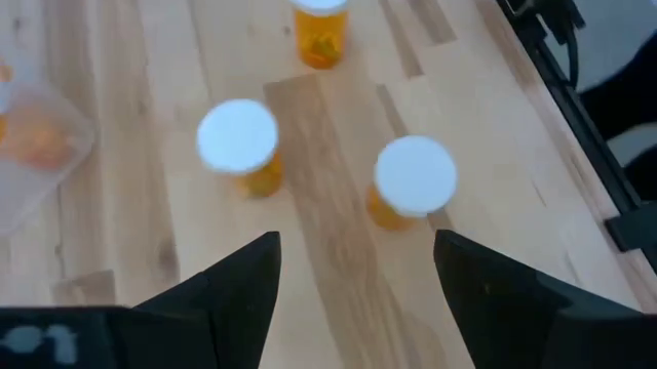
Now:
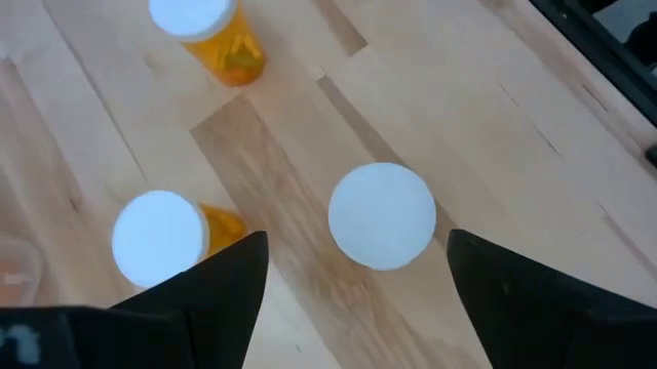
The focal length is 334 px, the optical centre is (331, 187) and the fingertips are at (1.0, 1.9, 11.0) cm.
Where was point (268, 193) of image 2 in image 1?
[310, 155]
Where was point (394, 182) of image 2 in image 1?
[431, 156]
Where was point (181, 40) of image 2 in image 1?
[296, 7]
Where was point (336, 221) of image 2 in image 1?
[381, 171]
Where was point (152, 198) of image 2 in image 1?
[239, 106]
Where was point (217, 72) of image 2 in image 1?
[302, 49]
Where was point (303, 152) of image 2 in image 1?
[349, 134]
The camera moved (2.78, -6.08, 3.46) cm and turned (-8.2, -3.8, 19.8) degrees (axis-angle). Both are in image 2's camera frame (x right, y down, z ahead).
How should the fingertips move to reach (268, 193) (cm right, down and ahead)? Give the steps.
Match in image 1: (310, 155)
Lens distortion: small
Without the rotation = (310, 155) rotated by (8.2, 3.8, -19.8) degrees = (313, 112)
Parallax in y = 112 - 193 = -81 px
Pixels from centre = 112 - 187 = -75 px
Depth = (focal length * move down - pixels from centre * move ahead) / parallax = (334 * (-6.08) - (-75) * 3.46) / (-81) = (-2030.72 - (-259.5)) / (-81) = -1771.22 / (-81) = 21.9 cm
Right of the camera = (x - centre x) * depth / focal length = (268 - 331) * 21.9 / 334 = -4.1 cm
Down from the camera = (y - centre y) * depth / focal length = (193 - 187) * 21.9 / 334 = 0.4 cm
From the fingertips = (right, down, depth) - fingertips = (-4.1, 0.4, 21.9) - (1.0, 1.9, 11.0) = (-5.1, -1.5, 10.9) cm
Would closing now pinch that exact spot? no
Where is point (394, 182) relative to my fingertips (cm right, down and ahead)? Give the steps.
Match in image 1: (431, 156)
Lens distortion: small
Without the rotation = (431, 156) rotated by (8.2, 3.8, -19.8) degrees = (433, 68)
Parallax in y = 68 - 182 = -114 px
Pixels from centre = 68 - 187 = -119 px
Depth = (focal length * move down - pixels from centre * move ahead) / parallax = (334 * (-6.08) - (-119) * 3.46) / (-114) = (-2030.72 - (-411.74)) / (-114) = -1618.98 / (-114) = 14.2 cm
Right of the camera = (x - centre x) * depth / focal length = (394 - 331) * 14.2 / 334 = 2.7 cm
Down from the camera = (y - centre y) * depth / focal length = (182 - 187) * 14.2 / 334 = -0.2 cm
From the fingertips = (right, down, depth) - fingertips = (2.7, -0.2, 14.2) - (1.0, 1.9, 11.0) = (1.7, -2.1, 3.2) cm
Would closing now pinch that exact spot? no
